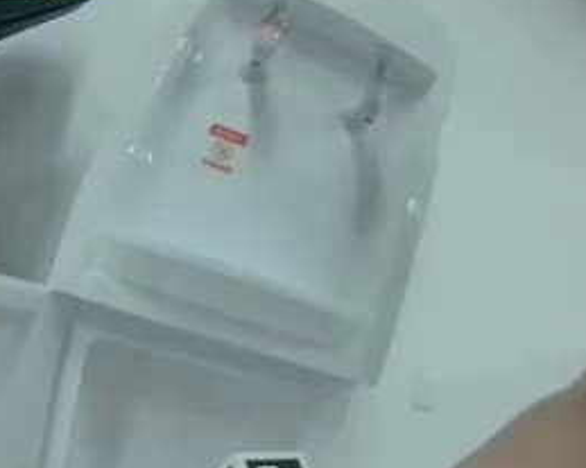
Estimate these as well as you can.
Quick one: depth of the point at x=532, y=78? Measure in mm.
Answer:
1121 mm.
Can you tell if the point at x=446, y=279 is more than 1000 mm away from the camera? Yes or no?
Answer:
No.
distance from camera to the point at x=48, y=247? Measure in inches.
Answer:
24.5 in.
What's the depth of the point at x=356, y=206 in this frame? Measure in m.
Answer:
0.321 m.
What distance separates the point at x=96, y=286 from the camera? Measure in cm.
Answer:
22.0 cm.
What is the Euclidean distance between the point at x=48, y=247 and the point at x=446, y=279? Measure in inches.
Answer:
36.3 in.
